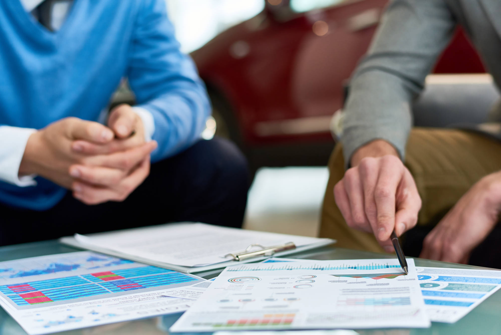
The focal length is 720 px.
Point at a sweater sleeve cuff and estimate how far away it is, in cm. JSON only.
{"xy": [370, 136], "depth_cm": 127.4}
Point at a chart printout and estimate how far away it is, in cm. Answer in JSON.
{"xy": [308, 297], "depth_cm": 82.9}
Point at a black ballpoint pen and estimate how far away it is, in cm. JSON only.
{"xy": [399, 252], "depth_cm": 94.3}
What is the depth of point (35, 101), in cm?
149.7
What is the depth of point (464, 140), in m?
1.433
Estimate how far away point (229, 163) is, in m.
1.637
